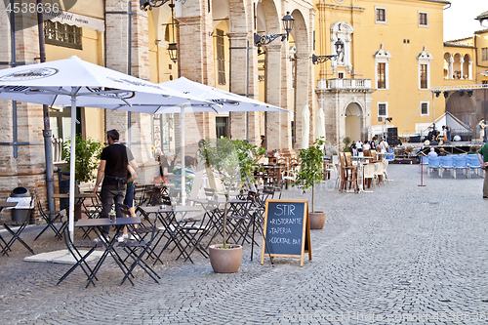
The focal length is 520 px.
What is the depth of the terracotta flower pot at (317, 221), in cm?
939.1
